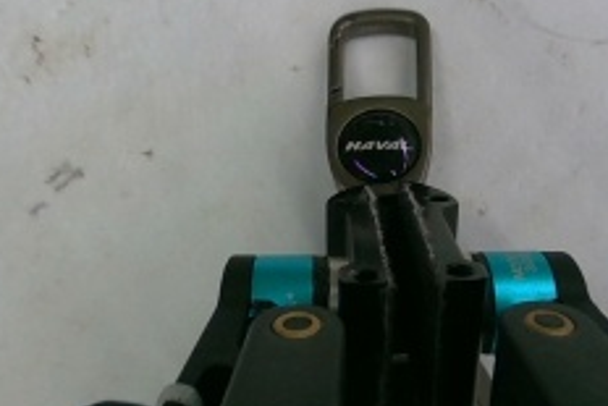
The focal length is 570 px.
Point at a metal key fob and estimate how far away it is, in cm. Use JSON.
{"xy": [378, 127], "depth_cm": 9.5}
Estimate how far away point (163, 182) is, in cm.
12.6
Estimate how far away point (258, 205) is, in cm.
12.2
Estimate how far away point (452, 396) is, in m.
0.081
